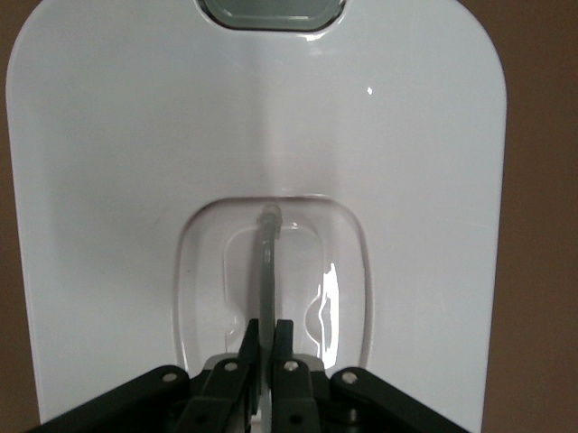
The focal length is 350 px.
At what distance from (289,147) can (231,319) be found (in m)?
0.094

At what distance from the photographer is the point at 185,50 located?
0.160 meters

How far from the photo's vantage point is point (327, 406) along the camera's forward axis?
10.9cm

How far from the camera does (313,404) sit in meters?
0.092

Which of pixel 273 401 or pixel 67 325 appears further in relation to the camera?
pixel 67 325

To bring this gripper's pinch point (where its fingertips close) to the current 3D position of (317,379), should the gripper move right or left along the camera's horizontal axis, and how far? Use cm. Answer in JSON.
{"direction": "right", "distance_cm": 1.9}

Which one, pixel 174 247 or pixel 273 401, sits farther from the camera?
pixel 174 247

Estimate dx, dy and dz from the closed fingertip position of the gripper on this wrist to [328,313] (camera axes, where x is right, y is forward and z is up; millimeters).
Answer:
(30, 23, 12)

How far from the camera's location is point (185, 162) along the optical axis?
0.171 meters

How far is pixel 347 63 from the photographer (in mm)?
165

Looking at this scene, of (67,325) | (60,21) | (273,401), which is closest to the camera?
(273,401)

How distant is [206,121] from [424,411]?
0.146 meters

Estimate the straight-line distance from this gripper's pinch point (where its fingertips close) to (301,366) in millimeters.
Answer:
48

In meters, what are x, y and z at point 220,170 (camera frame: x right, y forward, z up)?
(-0.035, 0.173, 0.024)

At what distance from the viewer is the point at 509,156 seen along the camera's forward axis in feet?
0.743

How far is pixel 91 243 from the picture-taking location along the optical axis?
17.5 cm

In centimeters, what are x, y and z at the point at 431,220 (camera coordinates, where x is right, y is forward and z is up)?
(7.3, 18.3, 0.0)

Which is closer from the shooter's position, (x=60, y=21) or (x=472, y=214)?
(x=60, y=21)

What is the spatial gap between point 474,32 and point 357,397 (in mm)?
168

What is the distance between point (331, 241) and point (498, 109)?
10.7 centimetres

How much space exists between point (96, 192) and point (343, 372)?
14.2cm

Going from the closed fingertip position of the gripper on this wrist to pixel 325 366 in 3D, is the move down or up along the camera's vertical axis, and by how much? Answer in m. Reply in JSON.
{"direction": "down", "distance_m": 0.020}

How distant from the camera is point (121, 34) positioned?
0.157 meters

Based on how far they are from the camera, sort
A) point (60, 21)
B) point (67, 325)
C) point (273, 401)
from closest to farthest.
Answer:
point (273, 401) < point (60, 21) < point (67, 325)

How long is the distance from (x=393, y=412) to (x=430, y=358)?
0.114 meters

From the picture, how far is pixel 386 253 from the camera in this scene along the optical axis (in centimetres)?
18.6

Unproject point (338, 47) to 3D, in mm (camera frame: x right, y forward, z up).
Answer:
(22, 163, 81)
